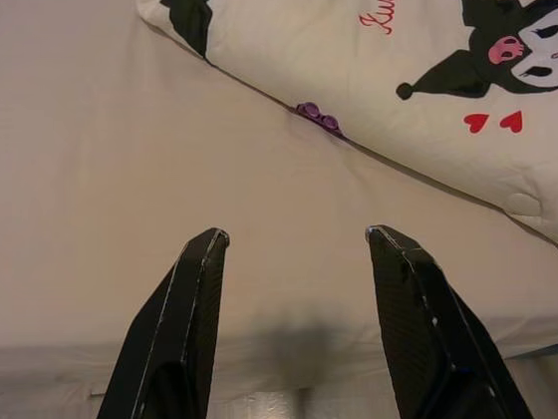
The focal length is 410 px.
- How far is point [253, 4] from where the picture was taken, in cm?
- 52.0 cm.
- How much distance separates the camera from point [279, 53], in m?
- 0.507 m.
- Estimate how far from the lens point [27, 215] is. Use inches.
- 18.4 in.
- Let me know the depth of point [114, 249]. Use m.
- 0.449 m.
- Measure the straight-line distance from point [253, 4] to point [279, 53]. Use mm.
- 78 mm.
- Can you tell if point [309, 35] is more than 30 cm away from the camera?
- Yes.
